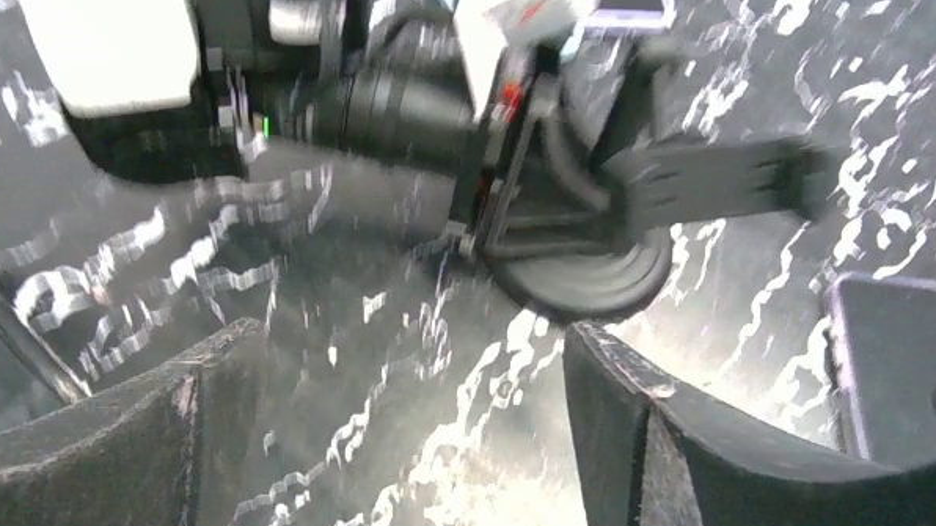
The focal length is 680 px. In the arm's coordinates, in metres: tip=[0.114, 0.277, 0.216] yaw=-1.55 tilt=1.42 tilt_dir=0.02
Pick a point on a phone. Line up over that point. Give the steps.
Phone: pixel (911, 382)
Where the gripper would land: (419, 513)
Error right in the picture ≈ 0.261 m
Error up in the picture ≈ 0.064 m
Picture right, in the arm's axes = (cos(yaw), sin(yaw)) = (cos(-1.55), sin(-1.55)) = (0.021, -1.000)
Picture up, in the arm's axes = (-sin(yaw), cos(yaw)) = (1.000, 0.021)
Move = error right × picture right + error up × picture up = 0.261 × (0.021, -1.000) + 0.064 × (1.000, 0.021) = (0.069, -0.260) m
Target = tip + move = (0.114, 0.277) + (0.069, -0.260) = (0.183, 0.017) m
Length of the move = √(0.069² + (-0.260)²) = 0.269 m
Already lined up (within 0.02 m)? 0.269 ≥ 0.02, so no
